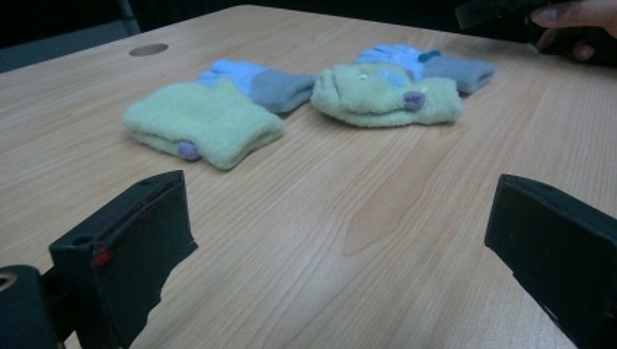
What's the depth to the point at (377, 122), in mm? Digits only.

238

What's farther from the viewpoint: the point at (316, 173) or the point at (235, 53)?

point at (235, 53)

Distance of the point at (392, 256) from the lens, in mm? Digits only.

152

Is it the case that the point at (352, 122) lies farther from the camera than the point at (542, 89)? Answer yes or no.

no

